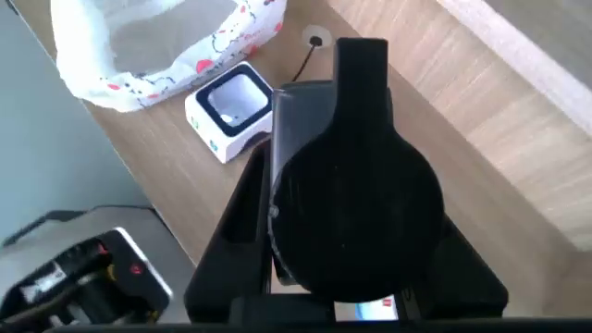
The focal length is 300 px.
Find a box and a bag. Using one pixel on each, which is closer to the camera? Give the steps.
Box: at (228, 104), depth ≈ 40.8 cm
Bag: at (142, 47), depth ≈ 47.8 cm
Comparison: 40.8 < 47.8
Closer to the camera: box
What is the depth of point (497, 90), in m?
0.445
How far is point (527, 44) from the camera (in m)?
0.249
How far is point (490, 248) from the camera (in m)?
0.468
